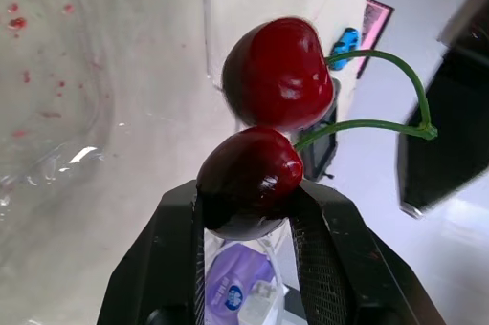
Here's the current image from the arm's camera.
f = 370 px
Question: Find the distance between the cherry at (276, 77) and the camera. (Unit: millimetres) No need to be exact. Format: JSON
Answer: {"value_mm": 92}

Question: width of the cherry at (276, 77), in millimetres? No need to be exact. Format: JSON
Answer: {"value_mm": 27}

